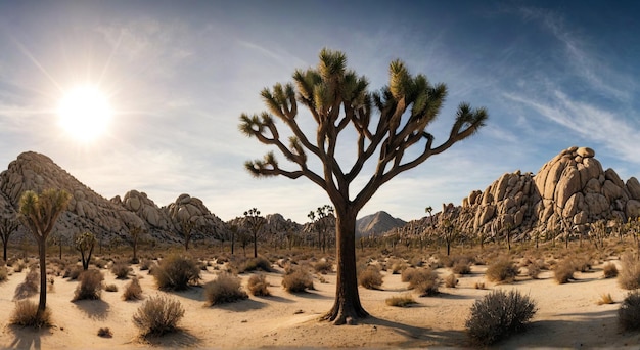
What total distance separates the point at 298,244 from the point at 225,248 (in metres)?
17.0

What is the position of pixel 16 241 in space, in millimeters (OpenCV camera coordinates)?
(-45178, 9828, 62688)

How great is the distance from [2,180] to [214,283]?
8075 cm

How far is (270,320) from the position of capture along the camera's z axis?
12.6 metres

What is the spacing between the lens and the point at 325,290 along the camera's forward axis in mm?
18781

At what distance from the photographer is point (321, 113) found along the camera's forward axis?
35.8ft

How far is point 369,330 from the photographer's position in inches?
394

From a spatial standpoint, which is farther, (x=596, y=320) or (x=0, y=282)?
(x=0, y=282)

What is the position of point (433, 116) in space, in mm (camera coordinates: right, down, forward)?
(2990, -1542, 11031)

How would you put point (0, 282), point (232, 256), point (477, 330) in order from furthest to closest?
point (232, 256) → point (0, 282) → point (477, 330)

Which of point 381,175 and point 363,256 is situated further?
point 363,256

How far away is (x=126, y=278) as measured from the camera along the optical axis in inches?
851

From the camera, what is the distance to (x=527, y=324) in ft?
29.3

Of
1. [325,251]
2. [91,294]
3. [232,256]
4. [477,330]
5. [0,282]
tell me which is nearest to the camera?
[477,330]

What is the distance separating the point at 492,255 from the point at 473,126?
24365 millimetres

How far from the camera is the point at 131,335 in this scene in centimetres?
1109

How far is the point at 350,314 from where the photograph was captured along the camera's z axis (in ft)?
35.1

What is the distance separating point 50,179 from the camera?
260 feet

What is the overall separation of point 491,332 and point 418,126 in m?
5.31

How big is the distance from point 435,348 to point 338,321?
8.93 ft

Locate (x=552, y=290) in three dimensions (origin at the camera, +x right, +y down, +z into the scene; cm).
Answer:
(821, 406, 1485)

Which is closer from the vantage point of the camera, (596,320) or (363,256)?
(596,320)

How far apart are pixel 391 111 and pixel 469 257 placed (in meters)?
19.5
